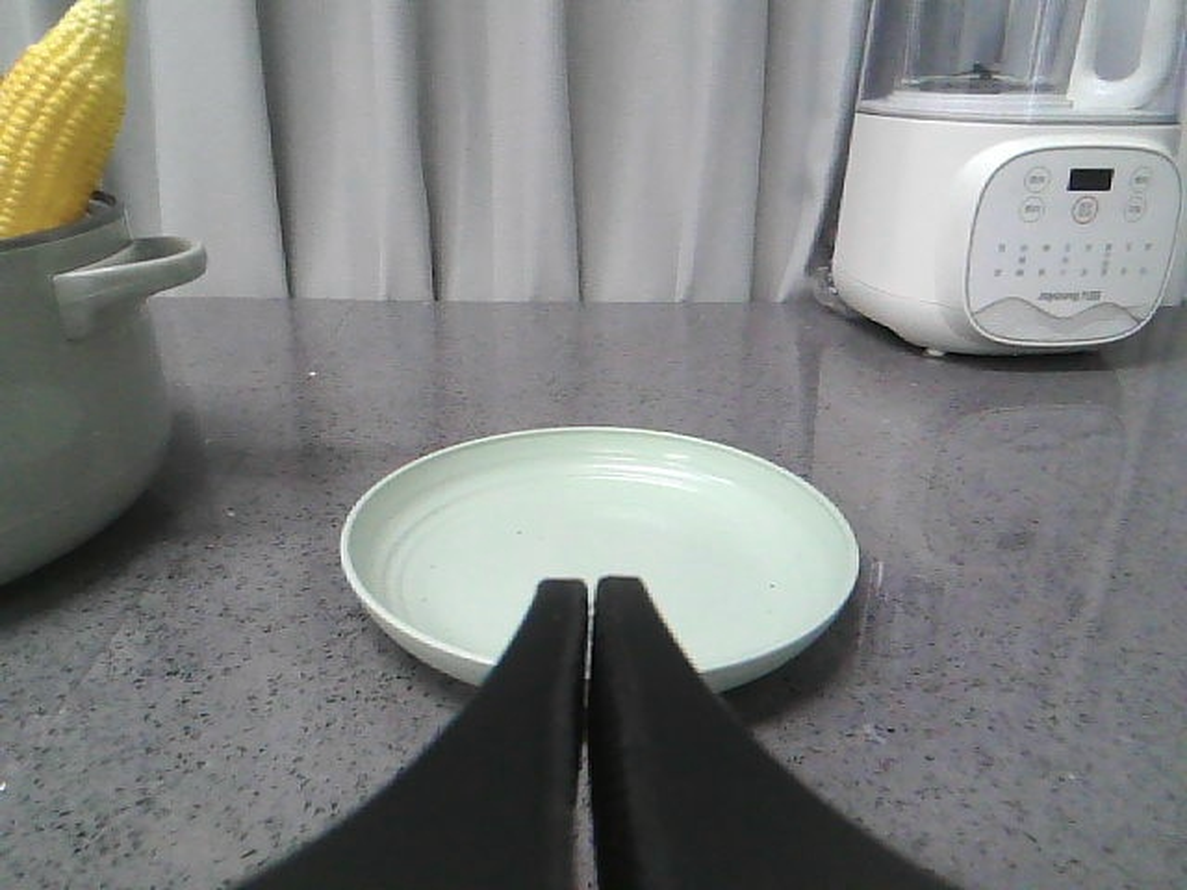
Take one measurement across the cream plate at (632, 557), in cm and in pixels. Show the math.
True size ~ 19.1 cm
Edge pixels: (341, 551), (857, 563)
Size in pixels = sqrt((857 - 341)**2 + (563 - 551)**2) = 516 px
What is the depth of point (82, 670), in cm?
32.0
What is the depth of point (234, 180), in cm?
76.2
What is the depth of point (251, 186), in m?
0.77
